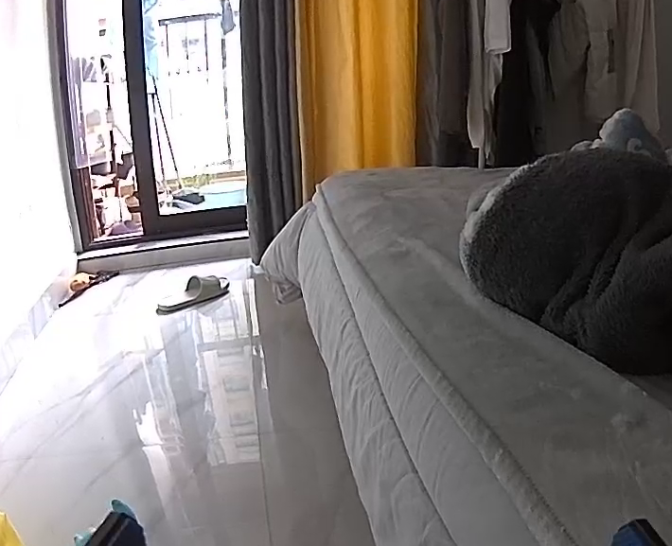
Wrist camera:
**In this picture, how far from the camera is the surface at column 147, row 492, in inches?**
About 38.6 in.

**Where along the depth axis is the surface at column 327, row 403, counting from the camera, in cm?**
About 124.6 cm.

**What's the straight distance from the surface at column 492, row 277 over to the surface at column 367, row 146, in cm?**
About 161.7 cm.

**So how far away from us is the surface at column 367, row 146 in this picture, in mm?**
About 2089 mm.

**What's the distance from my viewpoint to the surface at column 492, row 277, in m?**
About 0.541 m.

